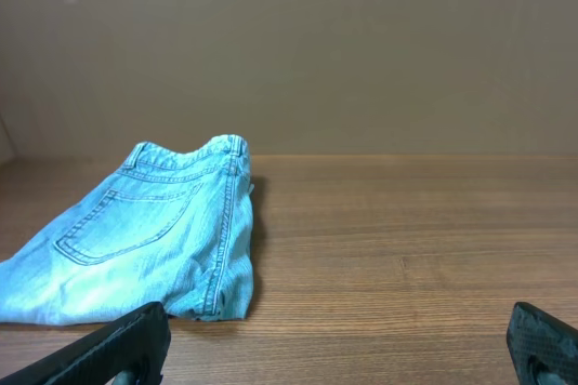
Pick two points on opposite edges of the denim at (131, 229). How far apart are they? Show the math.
True span ≈ 22.4 cm
Edges: (37, 233), (251, 226)
Apparent span = sqrt((251 - 37)^2 + (233 - 226)^2) = 214 px
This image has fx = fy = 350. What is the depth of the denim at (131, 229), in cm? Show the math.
Distance from the camera = focal length * true span / apparent span = 350 * 22.4 / 214 = 36.6 cm
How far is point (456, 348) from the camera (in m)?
0.28
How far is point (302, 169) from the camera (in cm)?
56.5
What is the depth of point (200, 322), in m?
0.30
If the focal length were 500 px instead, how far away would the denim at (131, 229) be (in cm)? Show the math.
Distance from the camera = focal length * true span / apparent span = 500 * 22.4 / 214 = 52.3 cm
